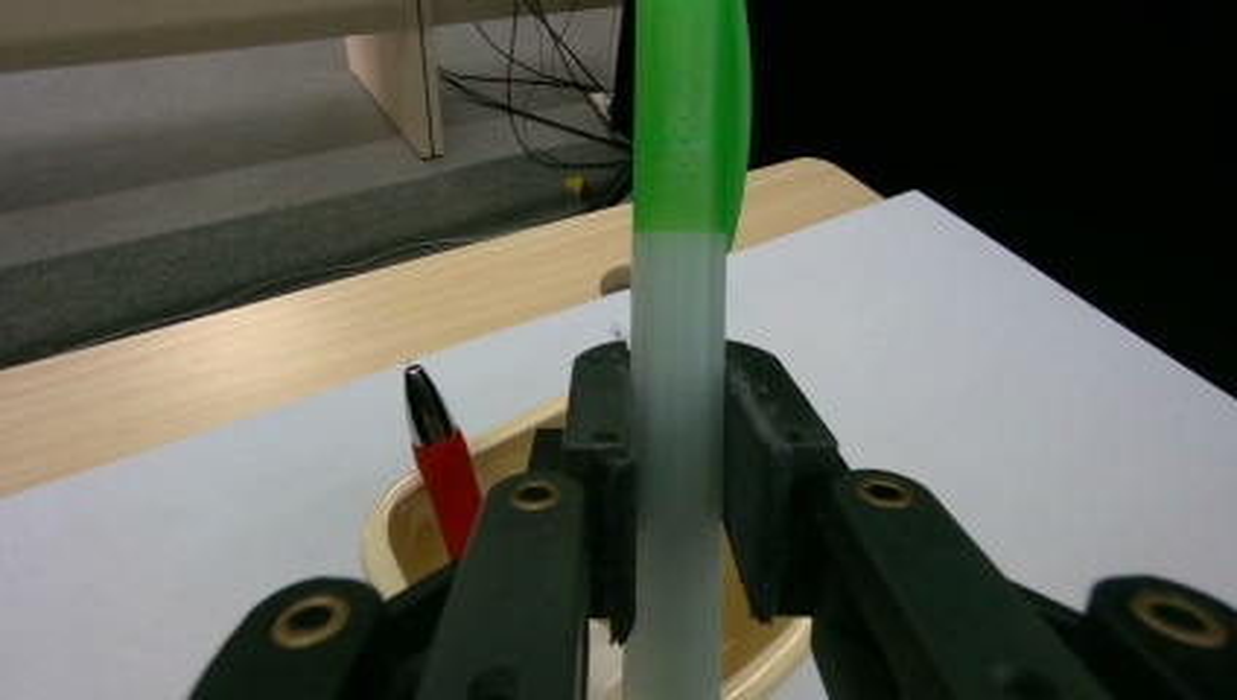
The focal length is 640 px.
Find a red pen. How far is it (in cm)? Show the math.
Pixel: (444, 473)
Edges: (417, 467), (467, 450)
Size in pixels = sqrt((467 - 417)^2 + (467 - 450)^2) = 53 px
Real size ≈ 1.1 cm
Distance = focal length * real size / size in pixels = 640 * 1.1 / 53 = 13.3 cm
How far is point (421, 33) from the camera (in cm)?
150.0
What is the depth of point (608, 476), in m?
0.075
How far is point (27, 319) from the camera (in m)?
1.183
